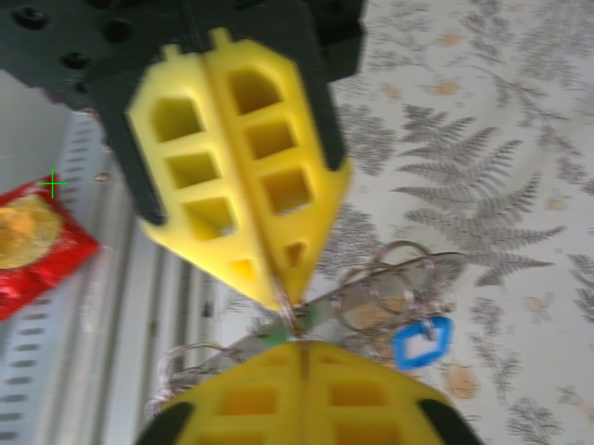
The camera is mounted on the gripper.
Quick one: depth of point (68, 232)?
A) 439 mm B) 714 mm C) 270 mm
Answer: C
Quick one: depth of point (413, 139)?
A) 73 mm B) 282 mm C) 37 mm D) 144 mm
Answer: B
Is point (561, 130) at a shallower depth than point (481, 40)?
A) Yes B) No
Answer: A
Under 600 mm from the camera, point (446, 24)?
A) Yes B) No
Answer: A
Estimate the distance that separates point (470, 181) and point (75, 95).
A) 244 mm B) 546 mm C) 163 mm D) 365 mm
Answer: A
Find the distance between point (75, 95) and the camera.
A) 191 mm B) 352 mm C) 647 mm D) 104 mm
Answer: D
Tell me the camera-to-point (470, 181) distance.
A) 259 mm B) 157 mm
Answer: A
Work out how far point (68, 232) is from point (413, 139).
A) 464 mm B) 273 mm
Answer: B
